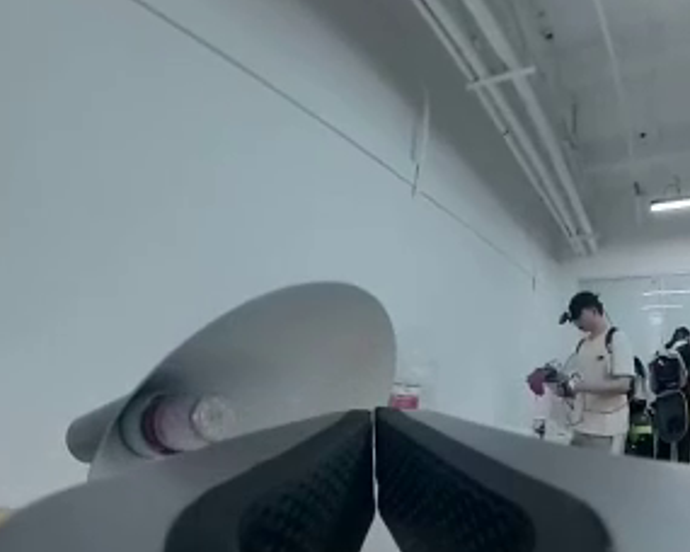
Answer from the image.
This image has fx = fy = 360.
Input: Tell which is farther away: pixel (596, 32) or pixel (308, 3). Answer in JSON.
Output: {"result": "pixel (596, 32)"}
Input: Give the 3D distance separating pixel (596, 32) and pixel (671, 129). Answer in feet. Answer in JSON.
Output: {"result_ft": 5.8}
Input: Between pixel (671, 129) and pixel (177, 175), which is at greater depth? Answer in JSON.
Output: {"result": "pixel (671, 129)"}
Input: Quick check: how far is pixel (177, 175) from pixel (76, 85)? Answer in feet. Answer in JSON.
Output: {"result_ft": 1.2}
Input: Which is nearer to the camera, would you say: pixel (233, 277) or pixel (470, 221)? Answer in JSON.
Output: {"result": "pixel (233, 277)"}
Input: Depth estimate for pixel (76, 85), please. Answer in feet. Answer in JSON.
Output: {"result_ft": 2.5}
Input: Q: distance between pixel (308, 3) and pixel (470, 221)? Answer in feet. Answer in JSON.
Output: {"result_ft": 5.6}
